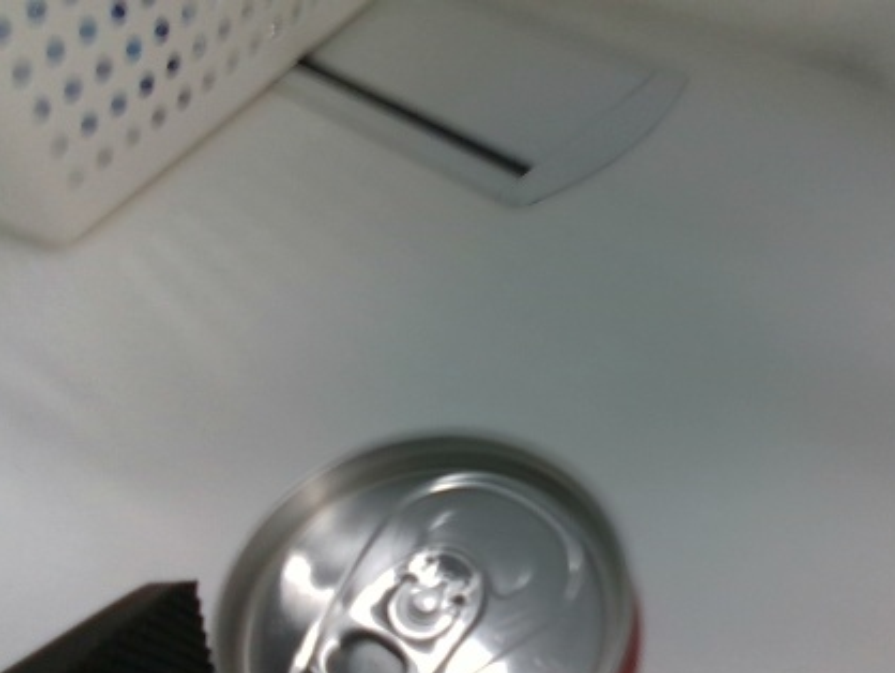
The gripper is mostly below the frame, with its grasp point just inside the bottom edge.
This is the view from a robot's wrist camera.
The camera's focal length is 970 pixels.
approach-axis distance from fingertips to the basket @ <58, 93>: 10.4 in
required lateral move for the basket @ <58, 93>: left
